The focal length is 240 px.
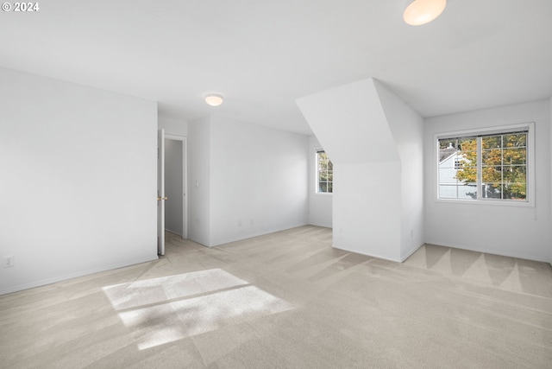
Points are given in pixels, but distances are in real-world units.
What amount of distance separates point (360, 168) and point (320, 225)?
2806 millimetres

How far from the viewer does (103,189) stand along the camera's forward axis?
11.1 feet

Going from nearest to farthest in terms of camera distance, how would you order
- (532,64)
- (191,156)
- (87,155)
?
1. (532,64)
2. (87,155)
3. (191,156)

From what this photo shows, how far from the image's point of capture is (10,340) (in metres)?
1.94

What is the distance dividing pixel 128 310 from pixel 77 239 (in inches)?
59.8

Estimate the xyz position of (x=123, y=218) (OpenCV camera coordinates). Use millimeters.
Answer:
(-2271, 502, 3592)

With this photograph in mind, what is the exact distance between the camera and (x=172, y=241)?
16.5 ft

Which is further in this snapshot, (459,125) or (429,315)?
(459,125)

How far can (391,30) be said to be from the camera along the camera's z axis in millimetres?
2068

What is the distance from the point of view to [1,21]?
195 centimetres

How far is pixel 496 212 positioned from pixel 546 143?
1268 mm

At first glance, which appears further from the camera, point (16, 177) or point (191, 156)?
point (191, 156)

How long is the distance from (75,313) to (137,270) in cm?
112

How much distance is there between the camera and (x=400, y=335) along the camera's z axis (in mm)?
2004

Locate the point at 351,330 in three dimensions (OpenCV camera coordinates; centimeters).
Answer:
(65, 125, 207)

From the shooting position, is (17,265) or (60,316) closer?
(60,316)

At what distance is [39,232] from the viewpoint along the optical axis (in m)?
2.93

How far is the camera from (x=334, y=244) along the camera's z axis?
15.0ft

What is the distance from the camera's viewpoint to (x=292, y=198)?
646 cm

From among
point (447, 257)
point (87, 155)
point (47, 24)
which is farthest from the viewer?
point (447, 257)

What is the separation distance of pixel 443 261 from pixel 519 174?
204 cm

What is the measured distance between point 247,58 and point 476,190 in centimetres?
470

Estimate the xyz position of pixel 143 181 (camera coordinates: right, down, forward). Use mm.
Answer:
(-2081, -41, 3783)
